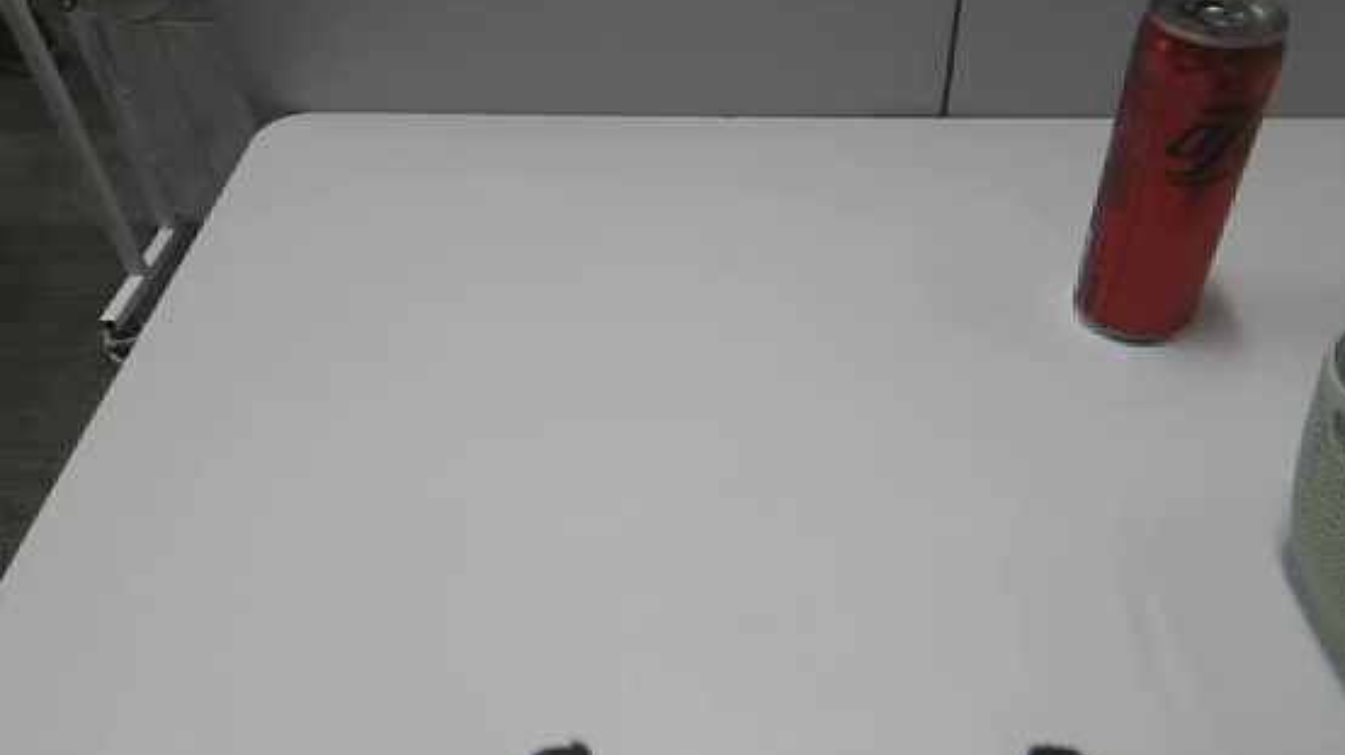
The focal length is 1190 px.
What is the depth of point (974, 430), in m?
0.525
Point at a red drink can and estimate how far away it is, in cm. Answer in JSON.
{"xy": [1178, 166], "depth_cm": 51.0}
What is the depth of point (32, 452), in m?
1.531
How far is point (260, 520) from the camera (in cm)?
50.8
